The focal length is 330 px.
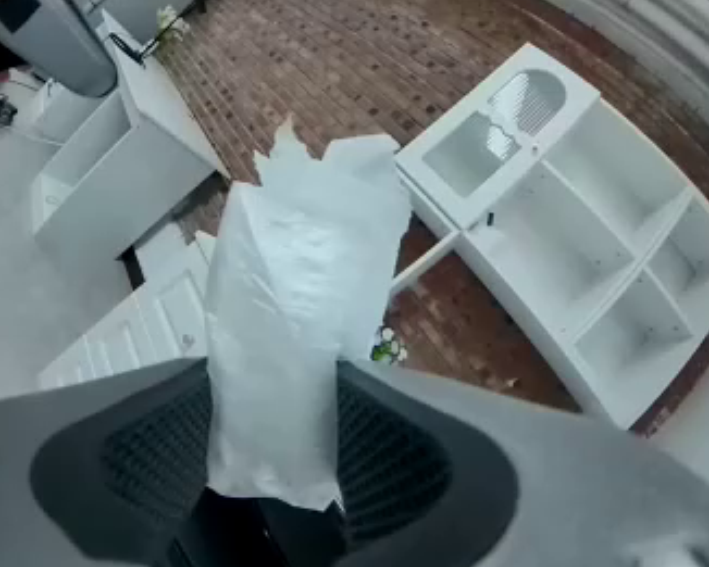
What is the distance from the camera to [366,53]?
133.6cm

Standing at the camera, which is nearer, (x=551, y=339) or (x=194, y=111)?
(x=551, y=339)

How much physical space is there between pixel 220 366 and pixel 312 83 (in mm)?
1617

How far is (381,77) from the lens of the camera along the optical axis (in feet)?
4.310

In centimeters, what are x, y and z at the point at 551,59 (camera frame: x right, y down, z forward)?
(68.4, -67.1, 86.8)

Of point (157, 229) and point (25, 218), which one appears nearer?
point (25, 218)

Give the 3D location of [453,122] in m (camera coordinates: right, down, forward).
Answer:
(0.319, -0.470, 0.924)

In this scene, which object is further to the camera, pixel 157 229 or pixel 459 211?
pixel 157 229

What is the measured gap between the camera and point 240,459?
0.357 ft

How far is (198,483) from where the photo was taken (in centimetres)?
10.3

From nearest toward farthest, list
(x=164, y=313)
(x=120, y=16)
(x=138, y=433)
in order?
1. (x=138, y=433)
2. (x=164, y=313)
3. (x=120, y=16)

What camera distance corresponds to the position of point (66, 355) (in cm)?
71.3

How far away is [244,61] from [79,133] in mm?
996

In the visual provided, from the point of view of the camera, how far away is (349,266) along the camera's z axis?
0.347 feet

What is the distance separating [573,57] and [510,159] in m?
0.862

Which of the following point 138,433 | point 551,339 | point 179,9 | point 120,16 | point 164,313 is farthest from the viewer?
point 179,9

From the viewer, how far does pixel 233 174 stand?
4.643ft

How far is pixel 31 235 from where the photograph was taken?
913mm

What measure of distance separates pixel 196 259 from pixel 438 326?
0.852 meters

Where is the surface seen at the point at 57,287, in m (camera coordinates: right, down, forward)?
(-1.114, 0.084, 0.964)

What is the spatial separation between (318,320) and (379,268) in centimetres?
2.7

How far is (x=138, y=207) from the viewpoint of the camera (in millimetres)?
1168

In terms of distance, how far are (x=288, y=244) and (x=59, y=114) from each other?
1.819m
